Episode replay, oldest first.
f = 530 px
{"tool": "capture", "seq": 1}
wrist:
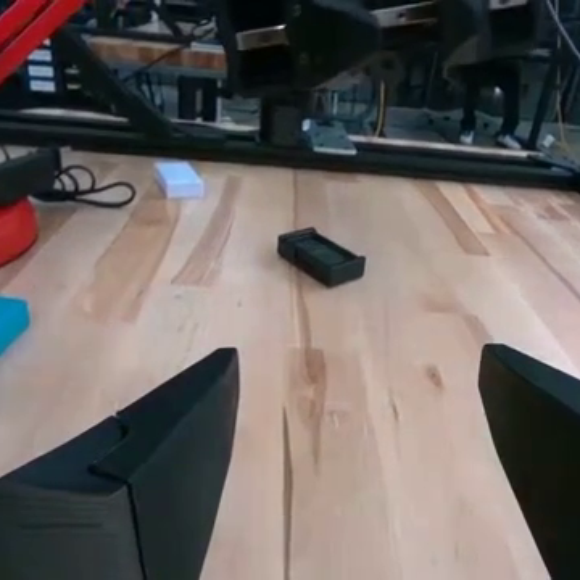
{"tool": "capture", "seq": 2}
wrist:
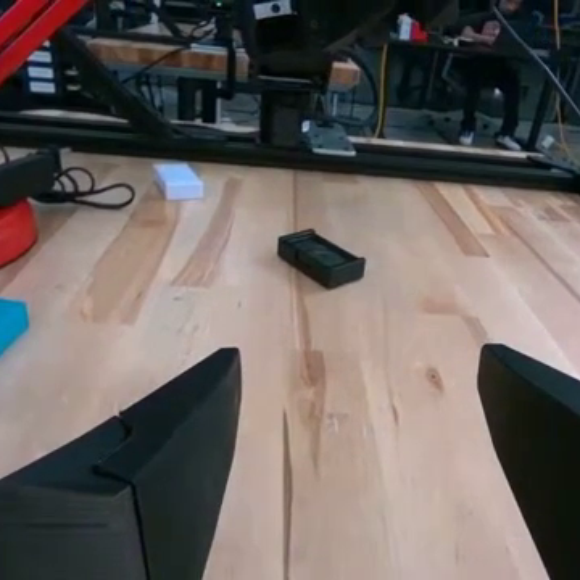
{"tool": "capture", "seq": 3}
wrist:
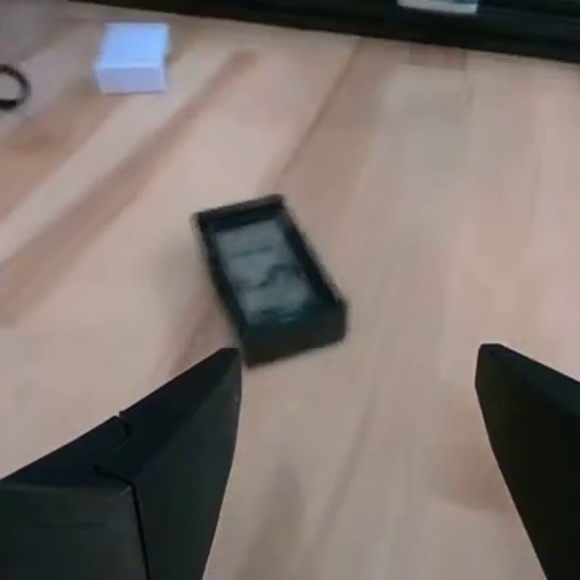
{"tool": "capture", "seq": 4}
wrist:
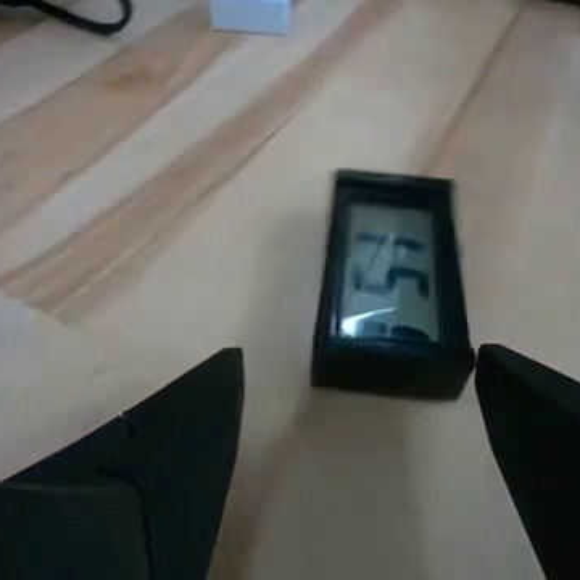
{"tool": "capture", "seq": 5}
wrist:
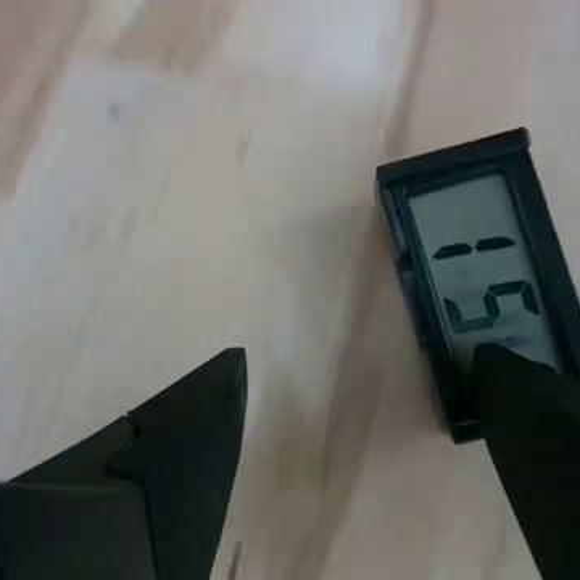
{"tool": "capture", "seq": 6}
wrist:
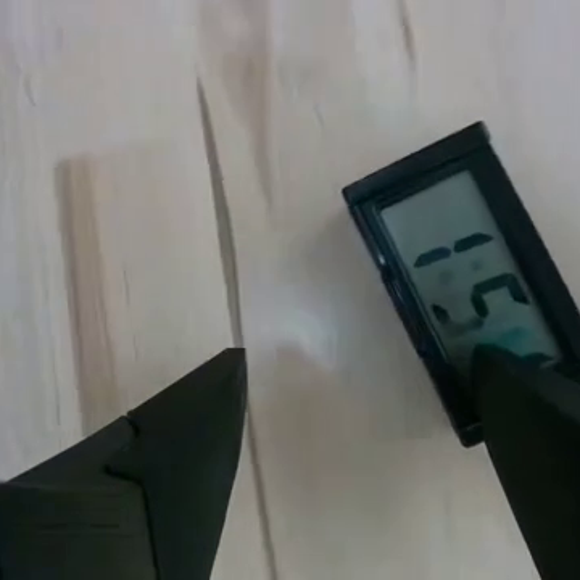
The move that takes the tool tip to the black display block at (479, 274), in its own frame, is 2.2 centimetres to the right, 1.9 centimetres up and 0.9 centimetres forward.
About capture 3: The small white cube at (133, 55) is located 25.2 centimetres from the end effector's fingertips.
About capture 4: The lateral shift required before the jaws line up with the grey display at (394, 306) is 0.5 centimetres to the right.
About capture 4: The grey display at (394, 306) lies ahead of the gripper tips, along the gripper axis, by 1.4 centimetres.
